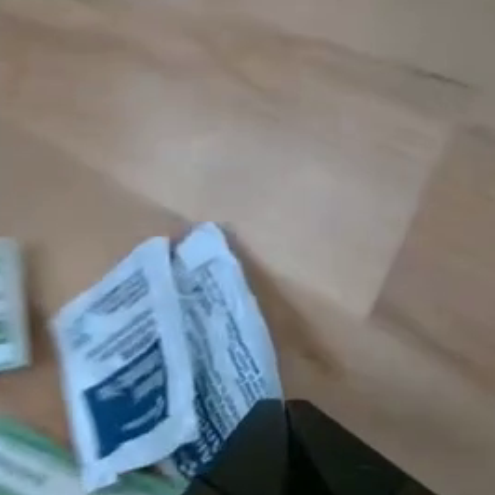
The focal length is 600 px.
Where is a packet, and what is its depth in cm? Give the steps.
Pixel: (120, 326)
Endpoints: (107, 274), (145, 464)
Apparent size = √((145 - 107)² + (464 - 274)²) = 194 px
Actual size ≈ 4.8 cm
Distance = focal length · actual size / apparent size = 600 · 4.8 / 194 = 14.8 cm
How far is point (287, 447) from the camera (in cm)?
8.5
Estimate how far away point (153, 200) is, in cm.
14.5
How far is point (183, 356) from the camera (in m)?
0.137
